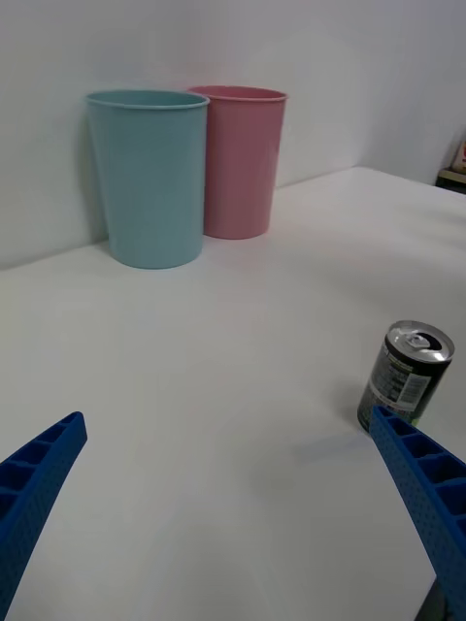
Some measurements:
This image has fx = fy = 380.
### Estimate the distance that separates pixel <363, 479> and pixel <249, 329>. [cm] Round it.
about 22 cm

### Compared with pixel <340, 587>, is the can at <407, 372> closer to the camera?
no

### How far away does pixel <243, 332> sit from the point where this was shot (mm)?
about 466 mm

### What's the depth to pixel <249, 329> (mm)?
about 472 mm

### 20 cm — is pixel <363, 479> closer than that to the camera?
no

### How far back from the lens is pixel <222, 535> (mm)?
about 274 mm

